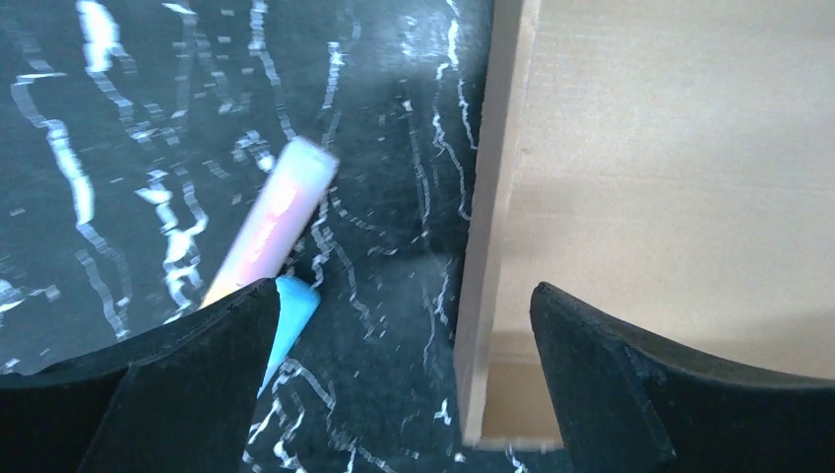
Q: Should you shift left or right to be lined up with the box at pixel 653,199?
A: Right.
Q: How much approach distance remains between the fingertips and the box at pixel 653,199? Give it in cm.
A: ~5.6 centimeters.
